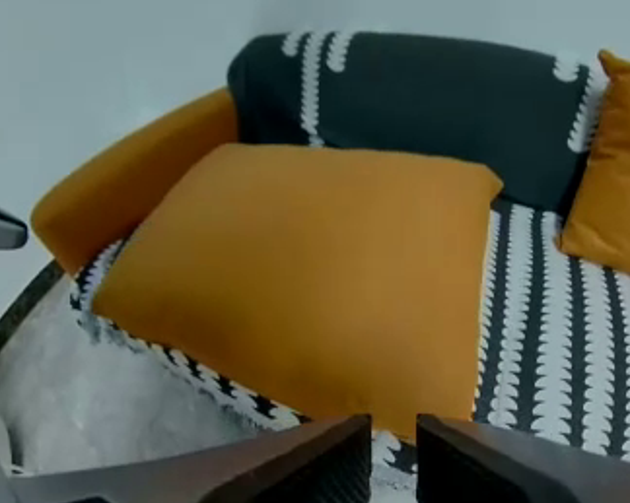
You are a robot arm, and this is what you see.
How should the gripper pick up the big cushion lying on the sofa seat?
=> Pinch the fabric firmly at an edge or corner and lift slowly, since it is soft and wide.
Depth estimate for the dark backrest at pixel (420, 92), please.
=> Around 509 millimeters.
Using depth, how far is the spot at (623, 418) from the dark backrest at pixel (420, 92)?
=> Around 616 millimeters.
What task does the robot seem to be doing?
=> It seems to be picking up or arranging a cushion on a sofa.
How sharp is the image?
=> Somewhat soft and blurry
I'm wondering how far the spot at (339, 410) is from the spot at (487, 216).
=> Around 273 millimeters.
